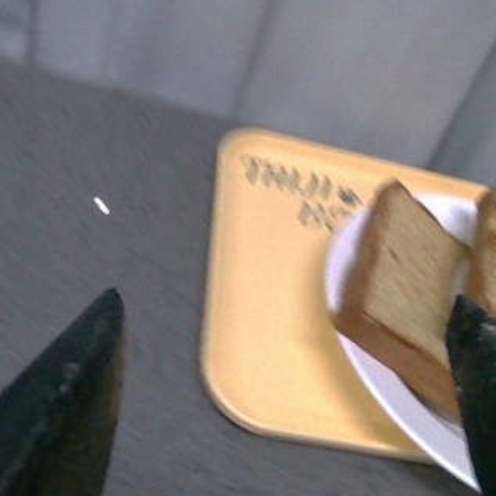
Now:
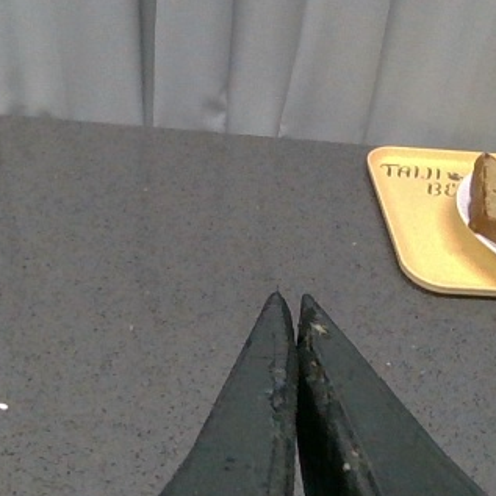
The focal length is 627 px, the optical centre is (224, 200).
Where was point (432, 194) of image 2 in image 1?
[305, 224]
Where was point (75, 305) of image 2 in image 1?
out of view
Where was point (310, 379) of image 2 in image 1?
on the gripper
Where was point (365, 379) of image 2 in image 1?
on the gripper
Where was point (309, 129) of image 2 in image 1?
[151, 82]
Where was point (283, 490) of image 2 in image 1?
on the gripper
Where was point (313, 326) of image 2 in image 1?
on the gripper
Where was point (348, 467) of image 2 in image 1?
on the gripper
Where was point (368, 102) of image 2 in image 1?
[243, 58]
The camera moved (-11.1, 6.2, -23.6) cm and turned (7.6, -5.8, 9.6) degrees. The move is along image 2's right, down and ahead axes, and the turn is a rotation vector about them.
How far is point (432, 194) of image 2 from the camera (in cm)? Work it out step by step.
Same point in image 1: (305, 224)
Lens distortion: small
Without the rotation = (305, 224) rotated by (-7.6, 5.8, -9.6) degrees = (382, 289)
Shift in y = 289 - 194 = 95 px
Pixels from centre = 289 - 200 = 89 px
Depth = (focal length * move down - pixels from centre * move ahead) / shift = (627 * 6.2 - 89 * (-23.6)) / 95 = (3887.4 - (-2100.4)) / 95 = 5987.8 / 95 = 63.0 cm
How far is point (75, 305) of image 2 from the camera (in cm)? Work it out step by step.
Same point in image 1: out of view, so can't triangulate
Depth ≈ 47.0 cm
